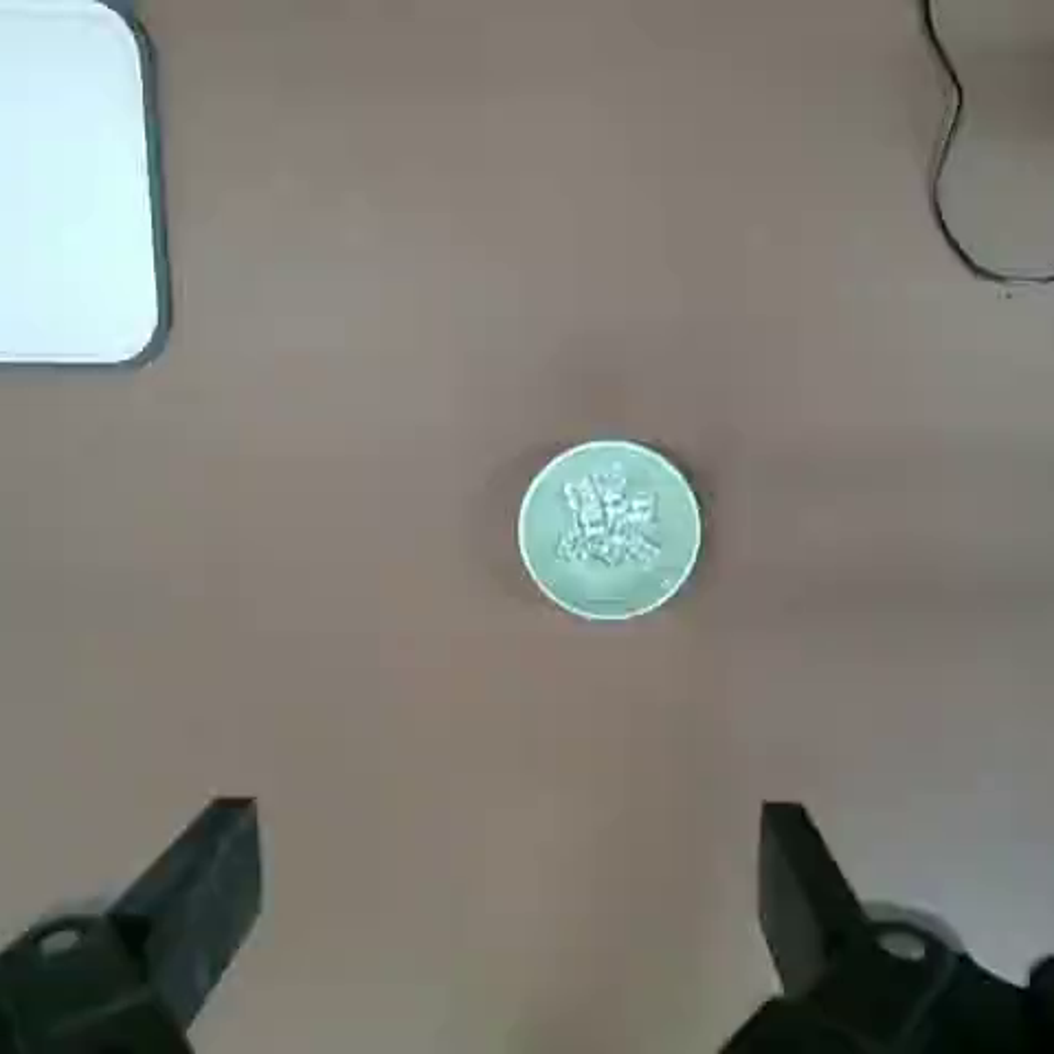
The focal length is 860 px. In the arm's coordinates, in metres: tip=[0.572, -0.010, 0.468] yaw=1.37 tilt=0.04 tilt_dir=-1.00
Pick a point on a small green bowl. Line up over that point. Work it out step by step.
Small green bowl: pixel (609, 532)
Going straight down, the gripper lands at: (576, 512)
Error right in the image ~ 0.023 m
Error up in the image ~ -0.013 m
Image right, in the arm's axes = (cos(yaw), sin(yaw)) = (cos(1.37), sin(1.37)) = (0.199, 0.980)
Image up, in the arm's axes = (-sin(yaw), cos(yaw)) = (-0.980, 0.199)
Move = error right * image right + error up * image up = 0.023 * (0.199, 0.980) + (-0.013) * (-0.980, 0.199) = (0.017, 0.020) m
Target = tip + move = (0.572, -0.010) + (0.017, 0.020) = (0.589, 0.010) m
Length of the move = sqrt(0.017**2 + 0.020**2) = 0.026 m
Lined up before the move (within 0.02 m)? 0.026 >= 0.02, so no
